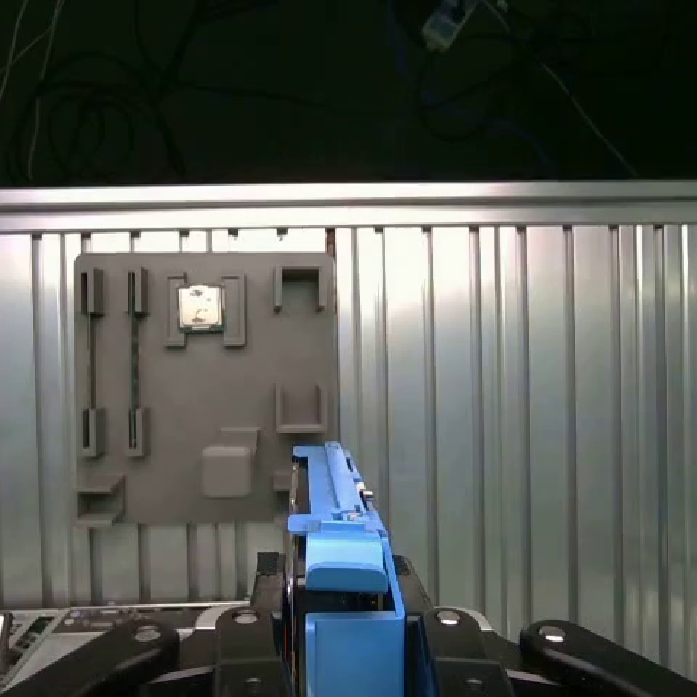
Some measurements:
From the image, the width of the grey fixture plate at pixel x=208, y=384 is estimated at 0.210 m.
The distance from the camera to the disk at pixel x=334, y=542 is 0.127 m.
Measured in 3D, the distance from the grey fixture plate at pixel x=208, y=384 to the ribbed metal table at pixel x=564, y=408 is 0.294 m.
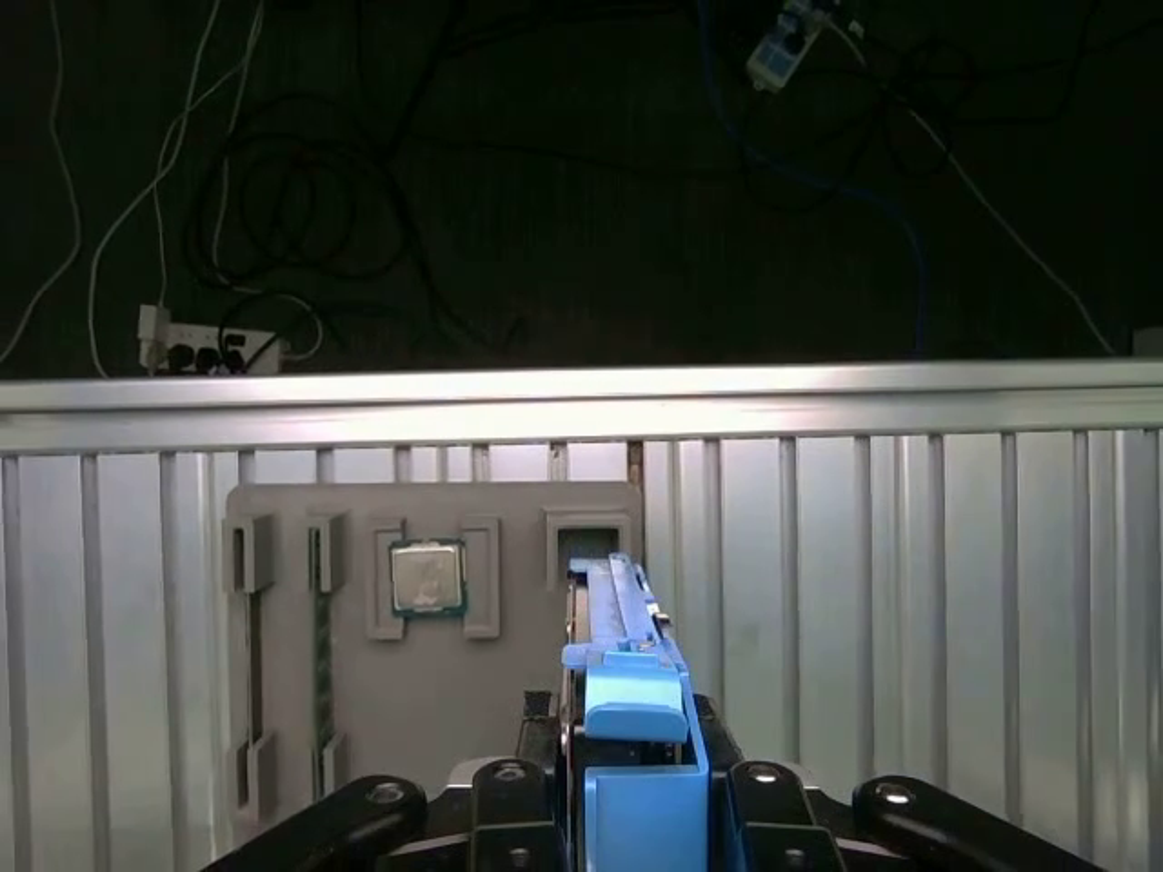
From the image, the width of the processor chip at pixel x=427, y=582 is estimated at 0.036 m.
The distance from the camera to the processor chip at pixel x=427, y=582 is 0.348 m.
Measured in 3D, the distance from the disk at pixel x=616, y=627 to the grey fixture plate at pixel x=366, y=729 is 0.244 m.
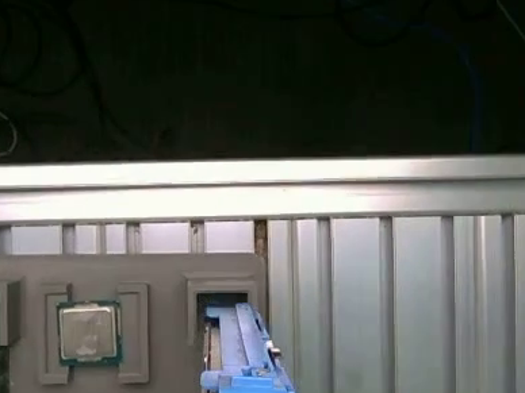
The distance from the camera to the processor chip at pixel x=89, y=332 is 0.312 m.
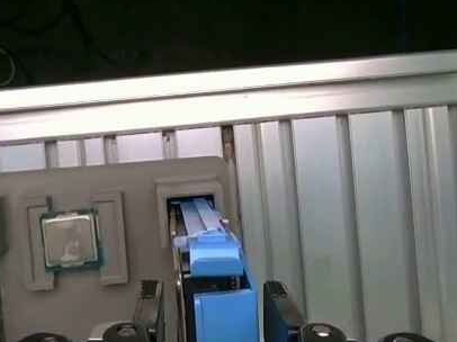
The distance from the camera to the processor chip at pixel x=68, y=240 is 0.278 m.
